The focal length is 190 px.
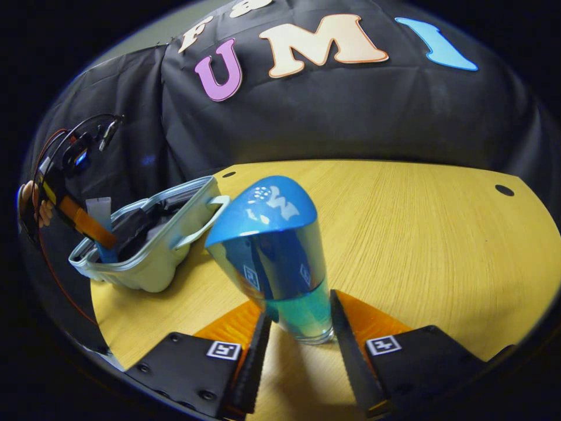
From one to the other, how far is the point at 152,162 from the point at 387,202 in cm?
112.2

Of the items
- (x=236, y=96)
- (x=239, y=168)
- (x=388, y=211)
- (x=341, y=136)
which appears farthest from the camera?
(x=239, y=168)

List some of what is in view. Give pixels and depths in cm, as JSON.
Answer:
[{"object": "blue-capped bottle", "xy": [274, 258], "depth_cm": 6.2}]

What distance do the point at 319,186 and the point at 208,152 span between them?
26.10 inches

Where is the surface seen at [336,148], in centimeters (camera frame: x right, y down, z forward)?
(16.4, -21.5, 52.5)

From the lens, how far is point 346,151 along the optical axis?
514 millimetres

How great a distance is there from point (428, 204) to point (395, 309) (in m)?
0.216

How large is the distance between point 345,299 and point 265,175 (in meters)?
0.495

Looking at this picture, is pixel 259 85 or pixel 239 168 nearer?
pixel 259 85

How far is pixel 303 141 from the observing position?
0.567 meters

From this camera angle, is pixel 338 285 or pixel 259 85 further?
pixel 259 85

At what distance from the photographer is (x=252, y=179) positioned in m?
0.557

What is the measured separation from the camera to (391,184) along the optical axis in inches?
13.07

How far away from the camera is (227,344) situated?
64 millimetres

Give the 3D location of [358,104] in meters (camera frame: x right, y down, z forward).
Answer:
(0.200, -0.327, 0.404)

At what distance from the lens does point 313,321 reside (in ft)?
0.302

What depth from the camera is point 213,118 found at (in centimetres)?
68.8

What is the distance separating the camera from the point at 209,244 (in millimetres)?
68
